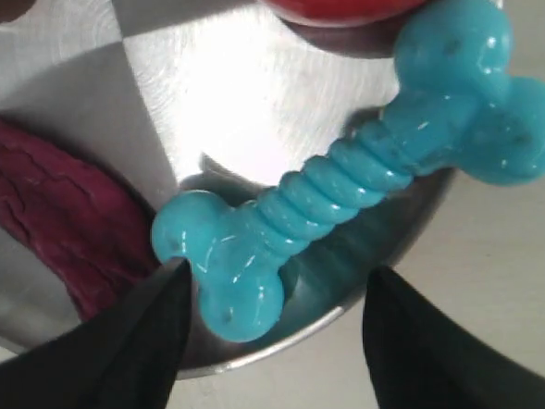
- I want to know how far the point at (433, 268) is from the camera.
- I'd estimate 175 mm.
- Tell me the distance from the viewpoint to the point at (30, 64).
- 177 mm or so.
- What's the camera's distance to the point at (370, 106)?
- About 162 mm.
